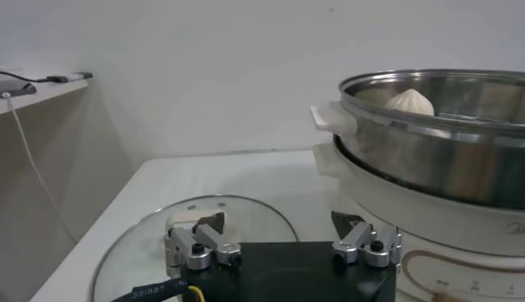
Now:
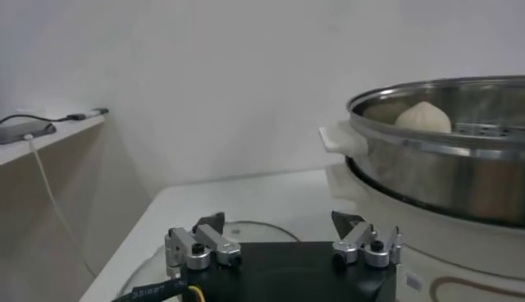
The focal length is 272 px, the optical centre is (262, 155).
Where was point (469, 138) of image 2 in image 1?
[452, 121]
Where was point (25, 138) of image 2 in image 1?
[2, 96]
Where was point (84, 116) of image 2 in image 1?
[67, 79]
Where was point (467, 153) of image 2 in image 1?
[449, 135]
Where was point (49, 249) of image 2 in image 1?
[25, 216]
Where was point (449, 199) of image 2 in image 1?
[428, 179]
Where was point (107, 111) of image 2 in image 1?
[91, 75]
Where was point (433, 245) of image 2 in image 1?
[409, 221]
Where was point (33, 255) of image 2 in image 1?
[7, 221]
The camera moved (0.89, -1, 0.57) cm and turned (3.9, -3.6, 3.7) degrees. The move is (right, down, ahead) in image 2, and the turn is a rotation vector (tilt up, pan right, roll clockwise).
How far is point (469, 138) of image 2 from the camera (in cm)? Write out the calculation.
In image 1: (452, 121)
Lens distortion: small
Corrected for the turn = (452, 121) rotated by (-3.9, 3.6, -3.7) degrees = (475, 125)
Disparity in y = 125 − 138 = -13 px
Pixels from centre = 125 − 155 = -30 px
Depth = (focal length × move down − pixels from centre × move ahead) / disparity = (272 × (-1) − (-30) × 0.57) / (-13) = (-272 − (-17.1)) / (-13) = -254.9 / (-13) = 19.6 cm
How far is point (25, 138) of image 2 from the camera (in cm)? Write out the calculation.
In image 1: (2, 96)
Lens distortion: small
Corrected for the turn = (2, 96) rotated by (-3.9, 3.6, -3.7) degrees = (33, 133)
Disparity in x = 33 − 25 = 8 px, too small to triangulate
Depth by eye ≈ 45.5 cm
